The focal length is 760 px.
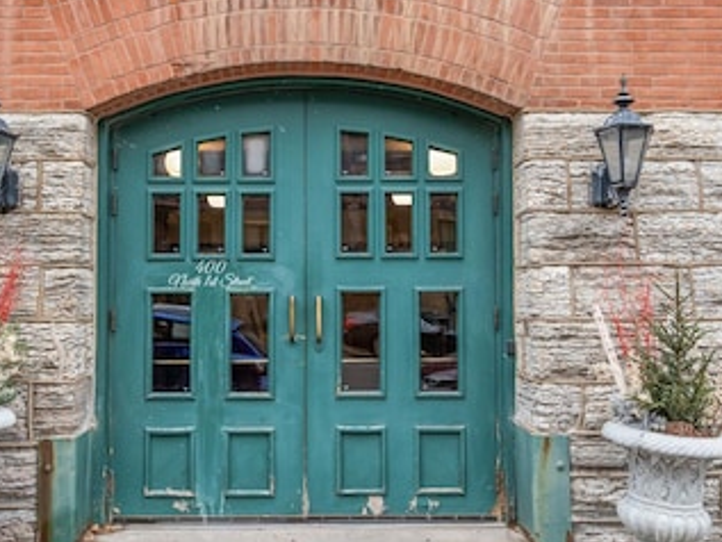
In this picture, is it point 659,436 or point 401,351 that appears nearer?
point 659,436

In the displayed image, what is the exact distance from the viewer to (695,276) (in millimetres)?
4669

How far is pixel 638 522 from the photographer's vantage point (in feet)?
12.8

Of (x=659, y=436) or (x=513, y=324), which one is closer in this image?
(x=659, y=436)

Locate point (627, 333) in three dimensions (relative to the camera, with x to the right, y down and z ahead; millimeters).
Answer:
(1553, 368, 4582)

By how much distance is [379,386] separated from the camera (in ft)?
16.2

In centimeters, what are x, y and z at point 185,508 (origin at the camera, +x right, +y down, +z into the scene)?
(-113, 153, 481)

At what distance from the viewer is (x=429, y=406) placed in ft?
16.2

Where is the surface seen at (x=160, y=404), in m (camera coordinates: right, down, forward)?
(-1.30, 0.86, 4.83)

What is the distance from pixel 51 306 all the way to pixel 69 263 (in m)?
0.28

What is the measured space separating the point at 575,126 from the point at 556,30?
0.59 meters

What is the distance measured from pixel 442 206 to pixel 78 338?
242 cm

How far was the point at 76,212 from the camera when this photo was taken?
447 cm

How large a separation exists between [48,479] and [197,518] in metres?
0.97

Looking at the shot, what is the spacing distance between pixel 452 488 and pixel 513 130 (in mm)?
2317

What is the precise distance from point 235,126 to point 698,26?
114 inches

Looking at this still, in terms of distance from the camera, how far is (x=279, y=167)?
4.87m

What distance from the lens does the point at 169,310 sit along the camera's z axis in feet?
15.8

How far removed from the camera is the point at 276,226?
4853mm

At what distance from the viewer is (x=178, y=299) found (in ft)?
15.8

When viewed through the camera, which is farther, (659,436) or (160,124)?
(160,124)
